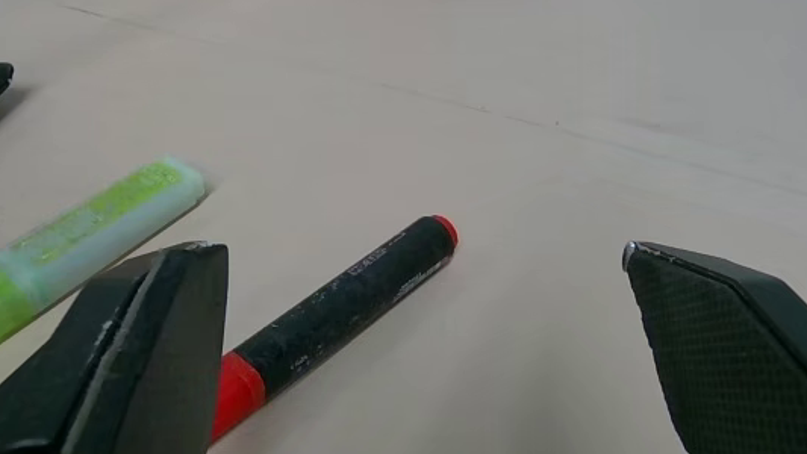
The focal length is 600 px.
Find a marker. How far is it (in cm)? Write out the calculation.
Location: (314, 329)
Opposite edges: (307, 298), (342, 346)
Span in pixels = √((342 − 307)² + (346 − 298)²) = 59 px
Actual span ≈ 1.7 cm
Distance from the camera = focal length × actual span / span in pixels = 600 × 1.7 / 59 = 17.3 cm
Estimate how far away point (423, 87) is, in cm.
30.7
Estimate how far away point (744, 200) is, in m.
0.249
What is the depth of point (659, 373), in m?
0.093
